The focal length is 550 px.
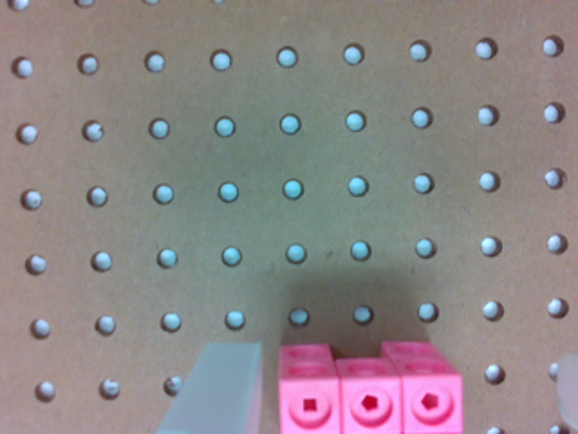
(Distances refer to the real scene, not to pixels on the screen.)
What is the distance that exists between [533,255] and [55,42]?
20.1cm

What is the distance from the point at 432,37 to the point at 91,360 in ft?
0.597

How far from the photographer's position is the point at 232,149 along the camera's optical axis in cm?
21.4

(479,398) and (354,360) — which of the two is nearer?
(354,360)

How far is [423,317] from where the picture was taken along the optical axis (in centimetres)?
22.1

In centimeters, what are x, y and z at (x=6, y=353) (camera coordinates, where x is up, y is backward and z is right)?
(-5.4, -21.9, -11.1)

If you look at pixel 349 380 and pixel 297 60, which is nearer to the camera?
pixel 349 380

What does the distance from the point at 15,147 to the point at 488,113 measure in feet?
0.598

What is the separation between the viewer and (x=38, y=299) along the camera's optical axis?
218 mm

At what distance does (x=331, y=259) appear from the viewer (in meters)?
0.216

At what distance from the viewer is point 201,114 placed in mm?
214

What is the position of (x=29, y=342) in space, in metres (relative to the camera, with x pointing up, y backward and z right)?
(-0.050, -0.219, -0.102)

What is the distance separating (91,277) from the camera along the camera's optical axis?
217mm

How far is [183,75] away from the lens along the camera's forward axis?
0.213 m

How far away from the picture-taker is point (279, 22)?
8.34 inches

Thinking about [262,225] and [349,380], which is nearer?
[349,380]

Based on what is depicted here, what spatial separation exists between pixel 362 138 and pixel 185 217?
0.247 ft

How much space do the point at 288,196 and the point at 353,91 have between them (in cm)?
4.7

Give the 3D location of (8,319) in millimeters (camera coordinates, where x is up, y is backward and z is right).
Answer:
(-40, -218, -110)

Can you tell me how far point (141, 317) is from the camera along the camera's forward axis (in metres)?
0.218

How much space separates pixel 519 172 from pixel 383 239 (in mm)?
58
